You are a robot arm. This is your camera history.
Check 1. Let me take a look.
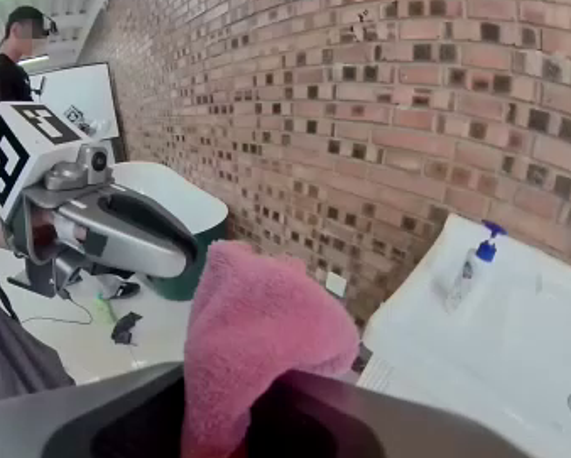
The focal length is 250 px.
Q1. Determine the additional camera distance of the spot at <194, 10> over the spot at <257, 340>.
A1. About 104.4 centimeters.

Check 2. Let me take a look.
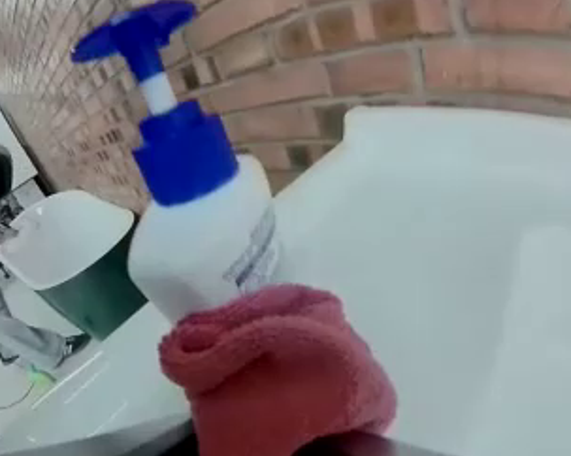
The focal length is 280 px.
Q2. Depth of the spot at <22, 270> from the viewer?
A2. About 106.8 centimeters.

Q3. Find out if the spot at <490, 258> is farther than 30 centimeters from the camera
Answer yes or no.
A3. No.

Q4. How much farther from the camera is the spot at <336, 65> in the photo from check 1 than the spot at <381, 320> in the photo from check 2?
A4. 62.1 centimeters.

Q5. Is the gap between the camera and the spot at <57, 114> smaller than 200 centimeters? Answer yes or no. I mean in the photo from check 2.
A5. Yes.

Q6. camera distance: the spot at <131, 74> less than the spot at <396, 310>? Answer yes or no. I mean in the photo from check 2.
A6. No.

